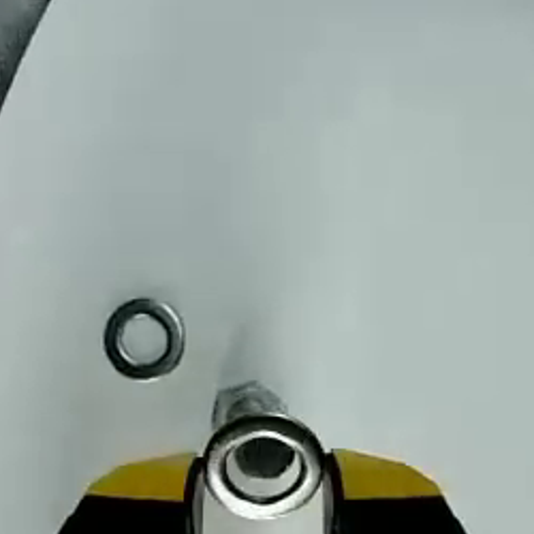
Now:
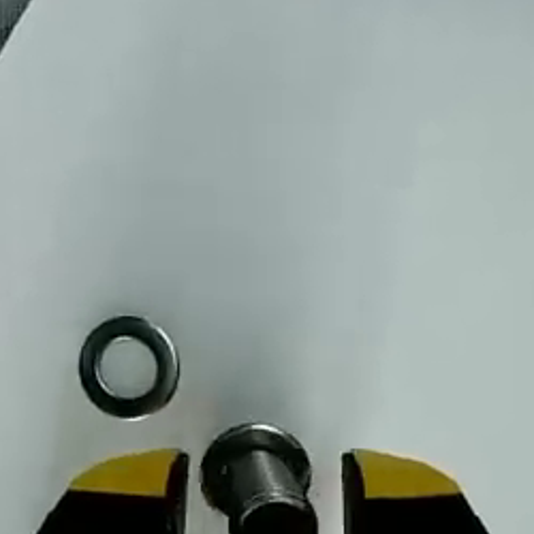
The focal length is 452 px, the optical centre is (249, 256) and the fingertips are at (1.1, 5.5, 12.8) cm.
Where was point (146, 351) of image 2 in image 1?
[158, 326]
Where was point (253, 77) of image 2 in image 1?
[240, 95]
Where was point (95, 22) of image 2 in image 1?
[101, 42]
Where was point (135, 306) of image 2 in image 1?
[147, 289]
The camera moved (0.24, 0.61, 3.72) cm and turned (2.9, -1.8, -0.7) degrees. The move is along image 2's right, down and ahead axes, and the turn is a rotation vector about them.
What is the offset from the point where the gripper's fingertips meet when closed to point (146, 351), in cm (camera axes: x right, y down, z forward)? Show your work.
Same point in image 1: (158, 326)
Lens distortion: small
Without the rotation = (158, 326) rotated by (-2.9, 1.8, 0.7) degrees = (171, 348)
Disparity in x = 171 - 146 = 25 px
Pixels from centre = 171 - 249 = -78 px
Depth = (focal length * move right - pixels from centre * move ahead) / disparity = (452 * 0.24 - (-78) * 3.72) / 25 = (108.48 - (-290.16)) / 25 = 398.64 / 25 = 15.9 cm
Right of the camera ~ -3.8 cm
Down from the camera ~ 3.5 cm
From the fingertips = (right, down, depth) - fingertips = (-3.8, 3.5, 15.9) - (1.1, 5.5, 12.8) = (-4.9, -2.0, 3.1) cm
Between the fingers? no
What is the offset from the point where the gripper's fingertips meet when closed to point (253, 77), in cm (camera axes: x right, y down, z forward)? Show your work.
Same point in image 1: (240, 95)
Lens distortion: small
Without the rotation = (240, 95) rotated by (-2.9, 1.8, 0.7) degrees = (256, 120)
Disparity in y = 120 - 77 = 43 px
Pixels from centre = 120 - 256 = -136 px
Depth = (focal length * move down - pixels from centre * move ahead) / disparity = (452 * 0.61 - (-136) * 3.72) / 43 = (275.72 - (-505.92)) / 43 = 781.64 / 43 = 18.2 cm
Right of the camera ~ 0.1 cm
Down from the camera ~ -7.6 cm
From the fingertips = (right, down, depth) - fingertips = (0.1, -7.6, 18.2) - (1.1, 5.5, 12.8) = (-1.0, -13.1, 5.4) cm
Between the fingers? no
